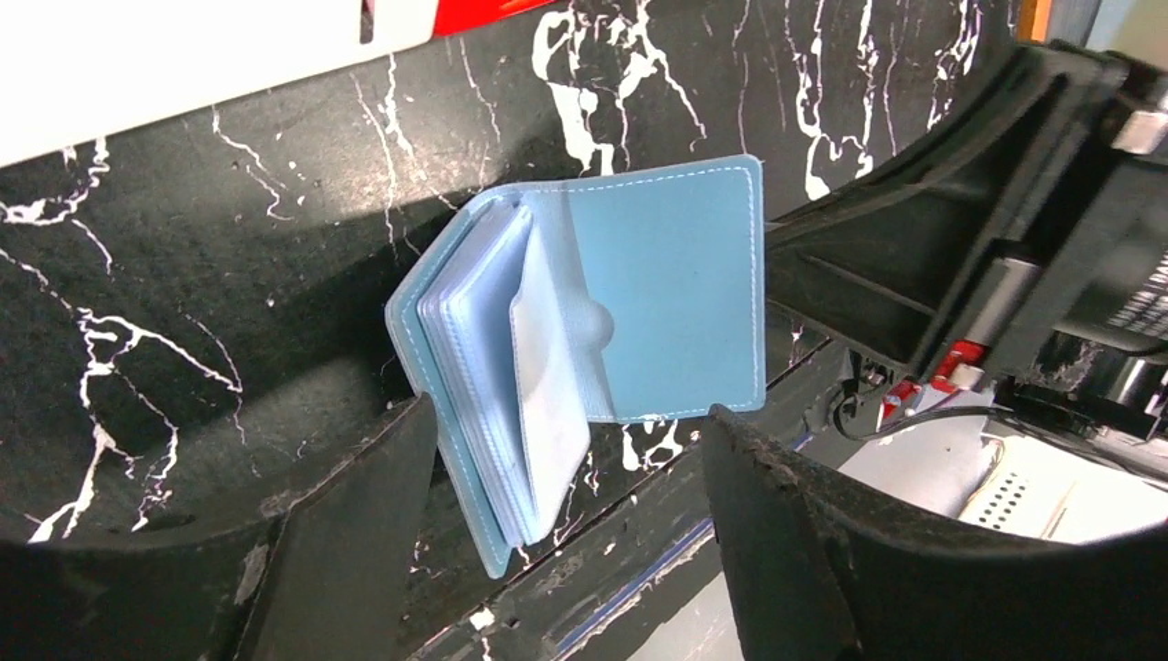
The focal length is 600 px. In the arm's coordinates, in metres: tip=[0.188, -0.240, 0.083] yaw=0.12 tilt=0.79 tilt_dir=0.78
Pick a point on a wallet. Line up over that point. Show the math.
Wallet: pixel (573, 310)
Going straight down, the gripper lands at: (517, 376)
Offset right in the image ≈ 0.037 m
Offset up in the image ≈ 0.004 m
Image right, in the arm's axes = (cos(yaw), sin(yaw)) = (cos(0.12), sin(0.12)) = (0.993, 0.120)
Image up, in the arm's axes = (-sin(yaw), cos(yaw)) = (-0.120, 0.993)
Move = offset right × image right + offset up × image up = 0.037 × (0.993, 0.120) + 0.004 × (-0.120, 0.993) = (0.036, 0.008) m
Goal = tip + move = (0.188, -0.240) + (0.036, 0.008) = (0.224, -0.232) m
Distance to move = √(0.036² + 0.008²) = 0.037 m
Lined up before moving (within 0.02 m)? 0.037 ≥ 0.02, so no
